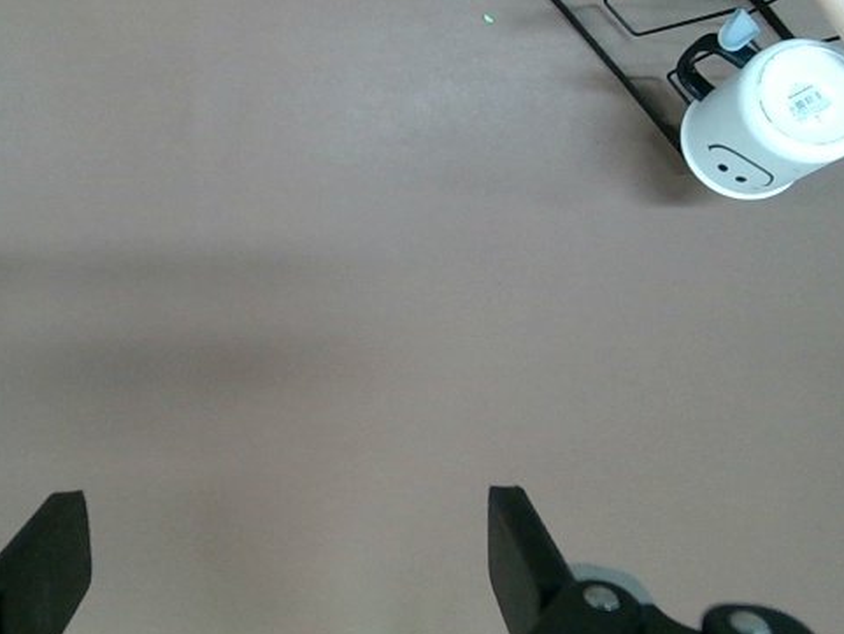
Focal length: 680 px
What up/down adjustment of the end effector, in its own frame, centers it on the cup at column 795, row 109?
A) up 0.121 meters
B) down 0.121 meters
A
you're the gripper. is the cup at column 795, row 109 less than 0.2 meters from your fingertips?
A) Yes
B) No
B
